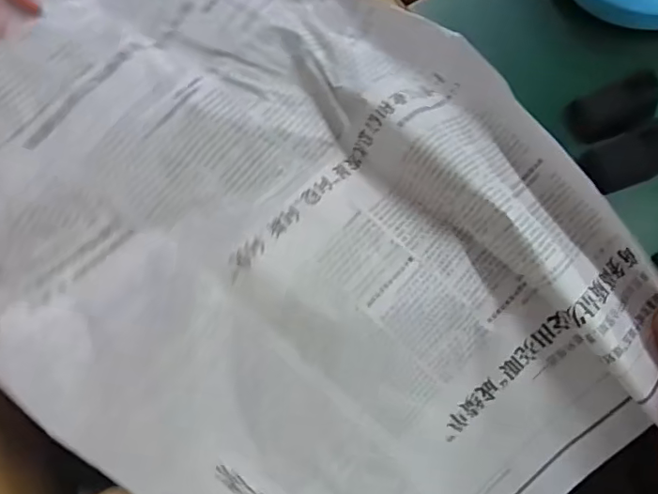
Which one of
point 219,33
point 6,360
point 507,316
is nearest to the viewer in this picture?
point 6,360

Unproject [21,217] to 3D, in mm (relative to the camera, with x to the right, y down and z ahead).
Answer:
(-184, -17, 336)

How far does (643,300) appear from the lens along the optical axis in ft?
1.065

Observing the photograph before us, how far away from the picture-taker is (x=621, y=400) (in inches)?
12.45

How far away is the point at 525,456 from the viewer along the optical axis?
34.1cm

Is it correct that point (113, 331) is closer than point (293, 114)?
Yes

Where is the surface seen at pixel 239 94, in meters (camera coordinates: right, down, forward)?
(-0.058, -0.101, 0.364)

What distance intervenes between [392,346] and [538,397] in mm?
106

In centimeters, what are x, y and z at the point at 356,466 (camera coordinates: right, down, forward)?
(1.9, 14.4, 33.8)

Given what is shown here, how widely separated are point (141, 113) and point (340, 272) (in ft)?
0.531

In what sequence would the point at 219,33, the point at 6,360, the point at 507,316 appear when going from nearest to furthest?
the point at 6,360
the point at 507,316
the point at 219,33

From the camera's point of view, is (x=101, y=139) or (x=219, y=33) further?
(x=219, y=33)

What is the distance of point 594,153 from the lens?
444 mm

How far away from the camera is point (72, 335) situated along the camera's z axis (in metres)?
0.318

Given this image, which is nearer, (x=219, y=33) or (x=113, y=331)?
(x=113, y=331)

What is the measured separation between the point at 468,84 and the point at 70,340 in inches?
11.79

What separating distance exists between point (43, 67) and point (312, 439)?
29.7 cm

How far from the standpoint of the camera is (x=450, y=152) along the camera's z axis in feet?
1.105

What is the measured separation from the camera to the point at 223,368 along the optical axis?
12.67 inches

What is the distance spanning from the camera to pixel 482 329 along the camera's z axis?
34.4 cm

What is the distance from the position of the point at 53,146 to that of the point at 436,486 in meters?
0.329

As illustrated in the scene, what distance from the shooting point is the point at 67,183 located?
0.337 m

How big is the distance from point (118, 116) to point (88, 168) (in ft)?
0.126
